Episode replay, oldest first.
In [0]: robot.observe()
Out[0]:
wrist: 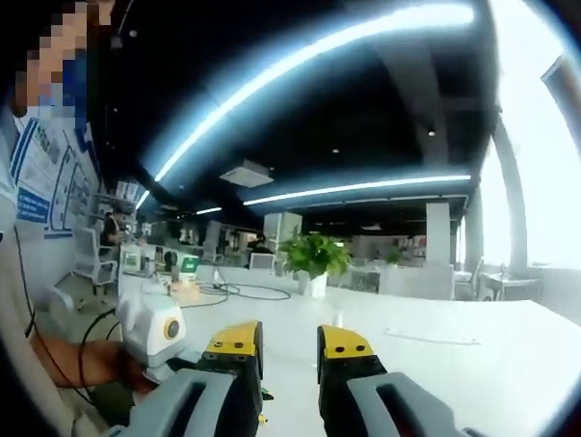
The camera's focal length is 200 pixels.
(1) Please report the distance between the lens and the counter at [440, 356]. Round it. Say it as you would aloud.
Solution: twenty-eight centimetres
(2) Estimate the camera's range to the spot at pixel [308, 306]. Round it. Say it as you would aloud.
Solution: seventy-eight centimetres
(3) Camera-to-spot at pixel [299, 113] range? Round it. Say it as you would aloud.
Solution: two hundred thirty-nine centimetres
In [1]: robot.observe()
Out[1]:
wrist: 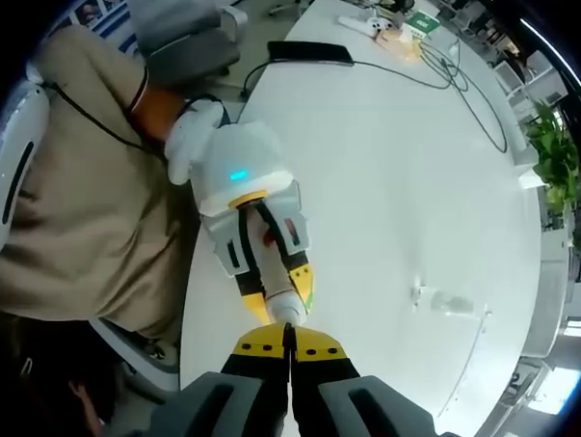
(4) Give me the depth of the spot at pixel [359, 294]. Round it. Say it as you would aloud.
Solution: twenty-four centimetres
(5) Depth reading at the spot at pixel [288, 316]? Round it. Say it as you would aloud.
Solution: thirteen centimetres
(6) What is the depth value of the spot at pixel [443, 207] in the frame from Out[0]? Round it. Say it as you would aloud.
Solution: three hundred eighty centimetres
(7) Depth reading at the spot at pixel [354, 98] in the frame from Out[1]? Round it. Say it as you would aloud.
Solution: twenty-nine centimetres
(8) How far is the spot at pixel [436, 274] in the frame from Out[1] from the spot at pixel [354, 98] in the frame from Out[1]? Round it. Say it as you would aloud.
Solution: thirty-two centimetres
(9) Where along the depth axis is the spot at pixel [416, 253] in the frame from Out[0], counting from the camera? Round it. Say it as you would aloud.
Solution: four hundred twenty-seven centimetres
